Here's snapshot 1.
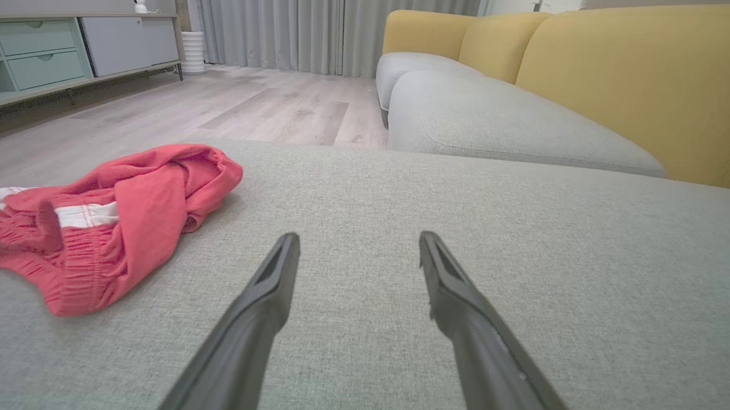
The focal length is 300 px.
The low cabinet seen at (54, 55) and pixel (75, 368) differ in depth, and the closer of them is pixel (75, 368).
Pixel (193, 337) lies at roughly 6.4 inches from the camera.
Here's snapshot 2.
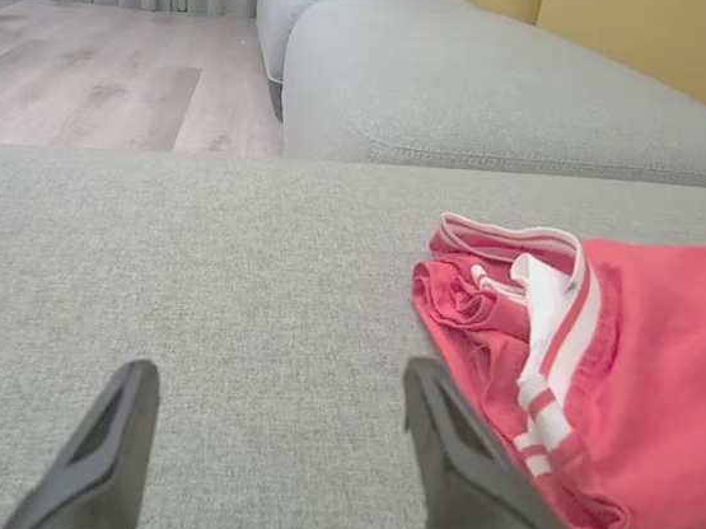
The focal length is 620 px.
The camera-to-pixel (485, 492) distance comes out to 3.1 inches.
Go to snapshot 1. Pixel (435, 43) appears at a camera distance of 102.6 inches.
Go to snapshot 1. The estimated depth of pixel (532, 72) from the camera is 55.4 inches.
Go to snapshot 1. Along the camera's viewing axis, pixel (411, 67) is 65.0 inches out.
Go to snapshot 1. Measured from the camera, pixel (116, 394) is 5.4 inches away.
